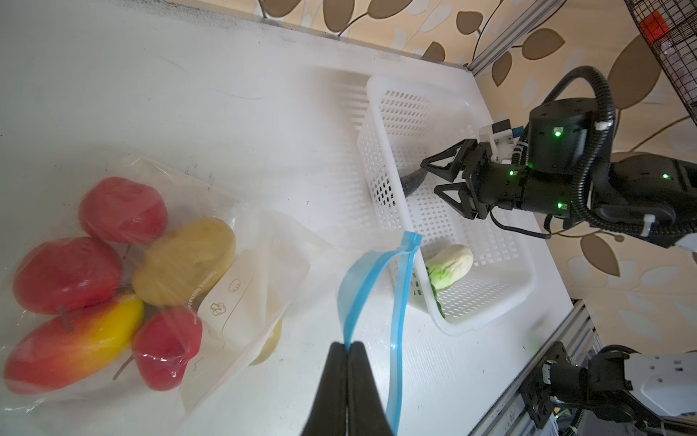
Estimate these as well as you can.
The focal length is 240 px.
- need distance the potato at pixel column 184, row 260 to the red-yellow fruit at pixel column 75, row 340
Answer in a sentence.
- The distance from the potato at pixel column 184, row 260 to the red-yellow fruit at pixel column 75, row 340 is 8.1cm.
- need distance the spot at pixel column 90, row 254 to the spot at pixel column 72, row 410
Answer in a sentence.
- The distance from the spot at pixel column 90, row 254 to the spot at pixel column 72, row 410 is 12.4cm.
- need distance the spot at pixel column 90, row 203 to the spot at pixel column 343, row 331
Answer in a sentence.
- The distance from the spot at pixel column 90, row 203 to the spot at pixel column 343, row 331 is 24.5cm.
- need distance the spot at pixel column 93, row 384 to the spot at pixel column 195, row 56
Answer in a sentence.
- The distance from the spot at pixel column 93, row 384 to the spot at pixel column 195, row 56 is 37.2cm.
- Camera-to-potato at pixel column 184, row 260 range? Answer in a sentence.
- In this image, the depth of the potato at pixel column 184, row 260 is roughly 22.6cm.
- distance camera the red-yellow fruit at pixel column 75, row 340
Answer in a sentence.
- The distance from the camera to the red-yellow fruit at pixel column 75, row 340 is 17.1cm.
